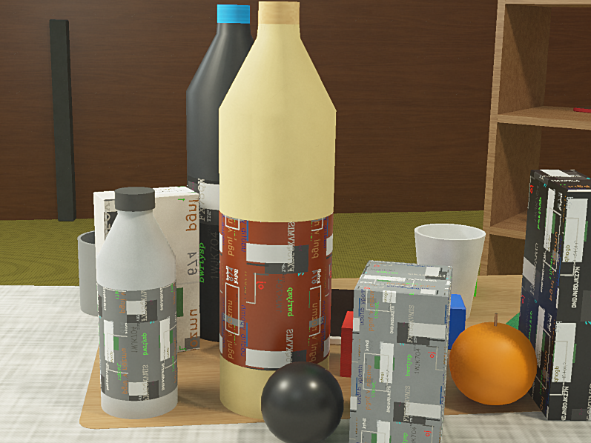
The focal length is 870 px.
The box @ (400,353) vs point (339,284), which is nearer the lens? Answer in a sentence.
Comparing the box @ (400,353) with point (339,284), the nearer to the camera is the box @ (400,353).

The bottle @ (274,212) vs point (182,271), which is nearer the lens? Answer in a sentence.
Comparing the bottle @ (274,212) with point (182,271), the nearer to the camera is the bottle @ (274,212).

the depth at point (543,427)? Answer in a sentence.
Seen from the camera, point (543,427) lies at a depth of 26.1 in.

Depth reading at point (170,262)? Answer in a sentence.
The camera is separated from point (170,262) by 25.8 in.

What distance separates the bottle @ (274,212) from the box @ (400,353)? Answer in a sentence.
From the bottle @ (274,212) to the box @ (400,353) it is 5.3 in.

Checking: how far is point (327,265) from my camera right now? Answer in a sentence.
Relative to the camera, point (327,265) sits at a depth of 26.2 in.

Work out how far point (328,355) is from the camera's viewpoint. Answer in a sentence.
Point (328,355) lies at roughly 27.2 in from the camera.

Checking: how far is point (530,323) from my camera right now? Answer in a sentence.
Point (530,323) has a depth from the camera of 28.3 in.

